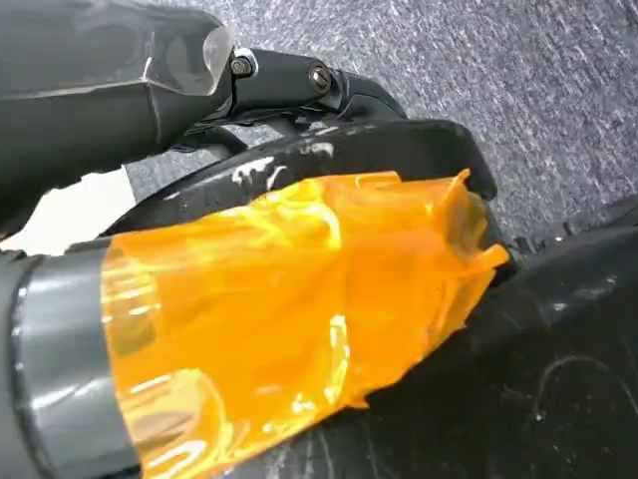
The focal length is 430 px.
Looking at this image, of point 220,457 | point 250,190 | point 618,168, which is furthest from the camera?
point 618,168

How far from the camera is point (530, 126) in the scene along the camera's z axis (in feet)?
1.375

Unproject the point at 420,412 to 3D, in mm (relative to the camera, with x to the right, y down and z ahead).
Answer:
(18, 32, 78)

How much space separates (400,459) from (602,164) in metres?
0.411

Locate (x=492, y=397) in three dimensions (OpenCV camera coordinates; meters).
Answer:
(0.033, 0.030, 0.082)

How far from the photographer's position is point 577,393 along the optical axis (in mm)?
87

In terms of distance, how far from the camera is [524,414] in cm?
8.3

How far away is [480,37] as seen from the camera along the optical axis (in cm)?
42.4

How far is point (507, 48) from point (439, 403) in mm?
429

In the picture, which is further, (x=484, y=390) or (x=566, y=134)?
(x=566, y=134)

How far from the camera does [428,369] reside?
81 millimetres

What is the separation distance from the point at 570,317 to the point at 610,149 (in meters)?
0.372

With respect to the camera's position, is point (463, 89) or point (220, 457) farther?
point (463, 89)

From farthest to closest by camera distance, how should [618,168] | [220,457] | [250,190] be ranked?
[618,168], [250,190], [220,457]

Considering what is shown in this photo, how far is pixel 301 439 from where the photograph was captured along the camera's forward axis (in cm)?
7.3

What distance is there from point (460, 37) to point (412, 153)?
39.8 cm

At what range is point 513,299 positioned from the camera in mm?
92

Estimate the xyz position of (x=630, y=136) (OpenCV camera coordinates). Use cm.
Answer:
(26.8, -8.9, 37.9)

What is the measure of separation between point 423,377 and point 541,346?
0.027m

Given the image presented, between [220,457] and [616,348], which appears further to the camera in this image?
[616,348]

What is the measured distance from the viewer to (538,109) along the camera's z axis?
413 millimetres

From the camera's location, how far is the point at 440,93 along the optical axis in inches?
17.72

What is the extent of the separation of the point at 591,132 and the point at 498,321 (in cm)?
38.7
